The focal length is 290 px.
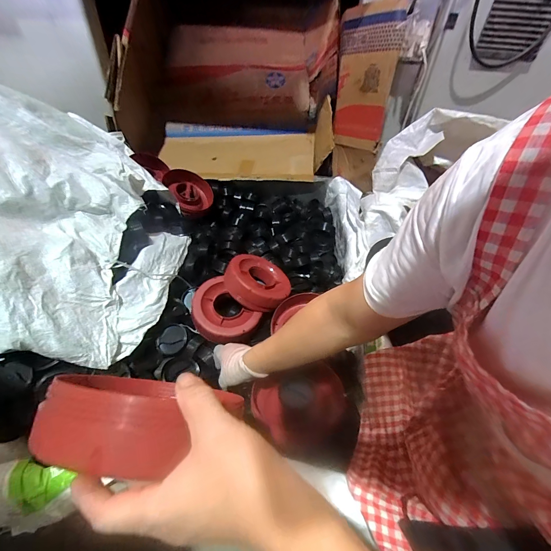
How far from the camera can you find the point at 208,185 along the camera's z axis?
3.146 ft

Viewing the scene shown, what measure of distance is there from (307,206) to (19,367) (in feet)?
2.78

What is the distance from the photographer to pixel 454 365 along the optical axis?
403mm

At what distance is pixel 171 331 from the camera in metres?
0.64

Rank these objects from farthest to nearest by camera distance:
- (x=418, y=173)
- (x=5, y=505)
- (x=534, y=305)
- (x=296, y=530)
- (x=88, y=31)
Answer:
1. (x=88, y=31)
2. (x=418, y=173)
3. (x=5, y=505)
4. (x=534, y=305)
5. (x=296, y=530)

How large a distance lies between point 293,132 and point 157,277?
2.555 feet

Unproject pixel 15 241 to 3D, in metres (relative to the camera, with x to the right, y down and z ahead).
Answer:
(-0.427, -0.057, 0.480)

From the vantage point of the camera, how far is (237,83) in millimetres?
1119

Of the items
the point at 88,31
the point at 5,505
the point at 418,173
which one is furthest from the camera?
the point at 88,31

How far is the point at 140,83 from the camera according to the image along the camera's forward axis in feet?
2.97

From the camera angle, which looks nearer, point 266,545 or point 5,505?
point 266,545

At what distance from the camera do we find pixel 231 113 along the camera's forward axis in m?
1.10

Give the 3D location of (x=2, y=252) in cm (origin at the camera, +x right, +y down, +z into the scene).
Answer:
(-42.5, -3.5, 45.6)

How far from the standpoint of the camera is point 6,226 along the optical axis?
0.49m

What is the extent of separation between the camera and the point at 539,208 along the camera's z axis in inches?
6.94

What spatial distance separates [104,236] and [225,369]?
36.6 centimetres

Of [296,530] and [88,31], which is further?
[88,31]

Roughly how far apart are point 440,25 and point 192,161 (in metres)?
0.77

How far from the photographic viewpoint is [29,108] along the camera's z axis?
0.62 metres

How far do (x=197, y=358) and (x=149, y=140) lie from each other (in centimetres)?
92.1

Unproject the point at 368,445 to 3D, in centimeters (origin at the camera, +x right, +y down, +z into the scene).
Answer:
(14.0, 25.5, 44.0)

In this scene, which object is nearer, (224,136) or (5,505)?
(5,505)

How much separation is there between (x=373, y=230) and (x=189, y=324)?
0.49 metres
